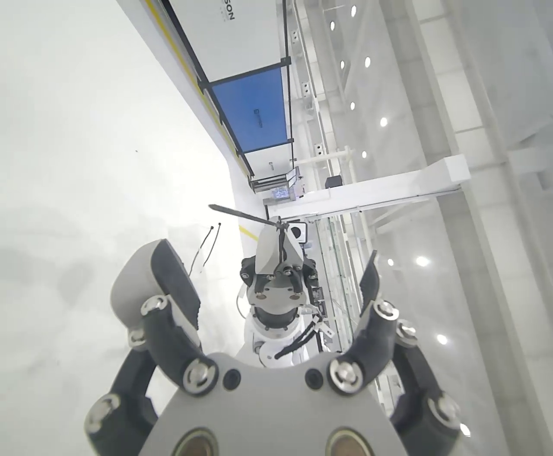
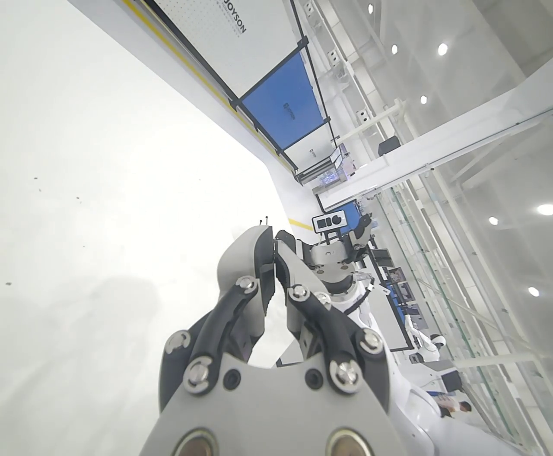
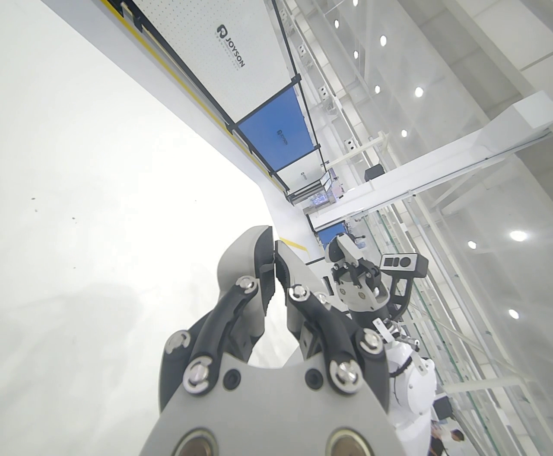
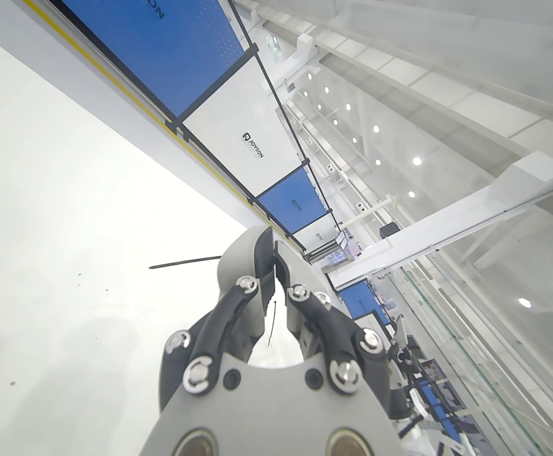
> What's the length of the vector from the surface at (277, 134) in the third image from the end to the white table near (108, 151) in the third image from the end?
Around 9.2ft.
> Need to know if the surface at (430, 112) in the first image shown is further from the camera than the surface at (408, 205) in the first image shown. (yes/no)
No.
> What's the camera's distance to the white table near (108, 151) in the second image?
The depth is 0.8ft.
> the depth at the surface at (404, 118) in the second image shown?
Depth: 13.1ft.
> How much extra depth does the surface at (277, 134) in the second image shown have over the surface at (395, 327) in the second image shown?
By about 5.7ft.
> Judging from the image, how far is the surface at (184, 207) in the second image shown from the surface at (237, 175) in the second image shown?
approx 0.8ft
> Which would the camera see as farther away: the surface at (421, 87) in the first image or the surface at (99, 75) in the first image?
The surface at (421, 87) in the first image, I'd say.
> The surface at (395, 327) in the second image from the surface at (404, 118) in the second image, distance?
Approximately 15.5ft.
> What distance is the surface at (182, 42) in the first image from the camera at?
I'd estimate 5.2ft.
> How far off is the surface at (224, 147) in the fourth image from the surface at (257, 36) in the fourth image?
Best guess: 18.1ft.
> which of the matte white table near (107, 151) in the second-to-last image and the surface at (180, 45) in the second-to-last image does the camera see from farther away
That's the surface at (180, 45) in the second-to-last image.
